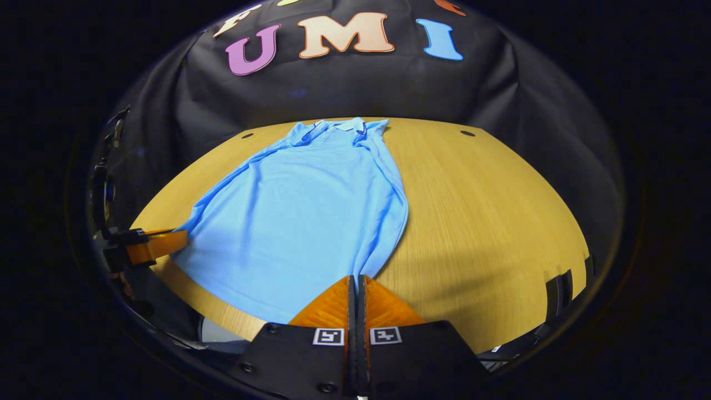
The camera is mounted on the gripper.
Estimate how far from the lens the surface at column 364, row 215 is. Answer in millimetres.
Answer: 220 millimetres
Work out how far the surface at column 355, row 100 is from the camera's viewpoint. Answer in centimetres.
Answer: 57.8 centimetres
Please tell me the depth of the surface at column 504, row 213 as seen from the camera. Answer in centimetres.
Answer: 20.4 centimetres
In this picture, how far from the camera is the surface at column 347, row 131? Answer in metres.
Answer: 0.472 metres
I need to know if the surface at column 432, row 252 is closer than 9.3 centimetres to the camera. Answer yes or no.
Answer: no
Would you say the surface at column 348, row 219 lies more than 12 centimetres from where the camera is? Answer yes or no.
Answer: yes
